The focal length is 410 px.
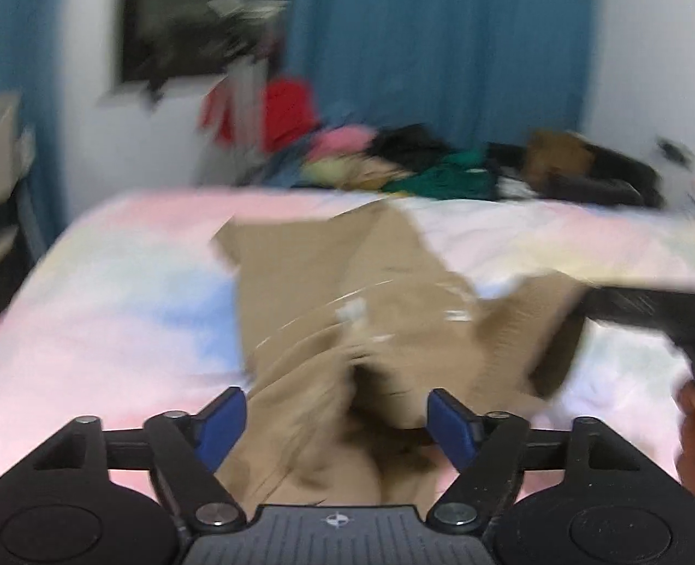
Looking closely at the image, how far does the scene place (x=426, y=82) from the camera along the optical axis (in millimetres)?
1632

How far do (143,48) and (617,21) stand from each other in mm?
2315

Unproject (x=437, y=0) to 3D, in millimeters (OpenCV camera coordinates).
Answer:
(403, -1244, 1438)

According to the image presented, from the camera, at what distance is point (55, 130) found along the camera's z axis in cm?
134.5

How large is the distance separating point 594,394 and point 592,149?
170.4cm

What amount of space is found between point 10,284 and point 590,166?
9.047 ft

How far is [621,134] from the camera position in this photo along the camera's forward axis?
1.595m

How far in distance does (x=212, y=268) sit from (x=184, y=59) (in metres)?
1.544

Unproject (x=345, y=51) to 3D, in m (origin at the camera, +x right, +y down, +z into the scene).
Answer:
(-0.004, -0.948, 1.471)

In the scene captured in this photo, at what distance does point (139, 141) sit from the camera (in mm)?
1523

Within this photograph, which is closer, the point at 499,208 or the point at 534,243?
the point at 534,243

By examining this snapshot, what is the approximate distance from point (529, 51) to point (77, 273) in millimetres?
2034

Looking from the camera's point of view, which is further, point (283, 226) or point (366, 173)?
point (366, 173)

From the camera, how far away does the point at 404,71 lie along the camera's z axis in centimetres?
159.6

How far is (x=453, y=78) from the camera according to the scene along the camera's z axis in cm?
162.9

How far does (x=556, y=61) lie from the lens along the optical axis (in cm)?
164.1

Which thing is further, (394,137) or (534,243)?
(394,137)

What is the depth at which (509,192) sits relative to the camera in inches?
54.55

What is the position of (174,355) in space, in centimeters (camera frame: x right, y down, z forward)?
(-14.7, 6.1, 31.8)

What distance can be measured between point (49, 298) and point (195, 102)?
1417mm

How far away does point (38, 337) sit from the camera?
0.313 metres

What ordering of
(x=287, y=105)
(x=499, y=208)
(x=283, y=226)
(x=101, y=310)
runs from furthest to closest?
(x=287, y=105) → (x=499, y=208) → (x=283, y=226) → (x=101, y=310)

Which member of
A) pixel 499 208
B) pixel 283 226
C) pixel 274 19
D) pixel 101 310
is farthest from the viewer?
pixel 274 19
